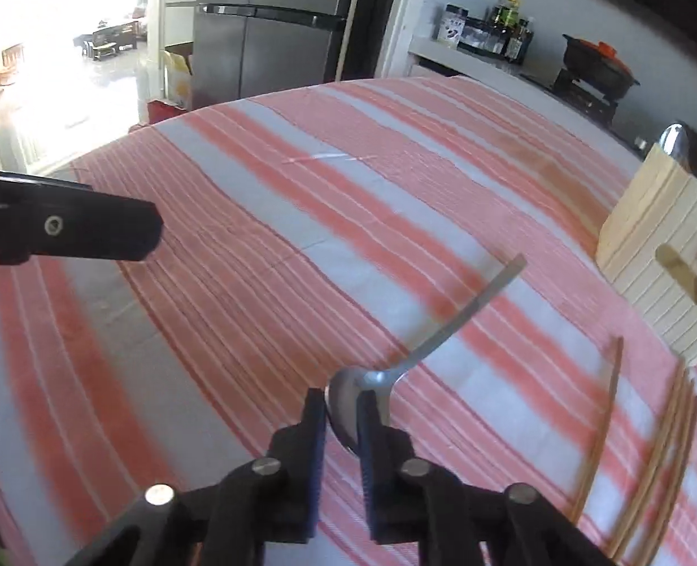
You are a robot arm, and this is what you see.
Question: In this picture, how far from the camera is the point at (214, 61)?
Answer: The depth is 111.1 centimeters.

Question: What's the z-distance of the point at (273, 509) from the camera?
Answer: Depth: 6.4 centimeters.

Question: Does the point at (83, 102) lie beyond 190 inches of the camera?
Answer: no

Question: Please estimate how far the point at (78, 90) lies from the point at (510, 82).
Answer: They're about 392.7 centimeters apart.

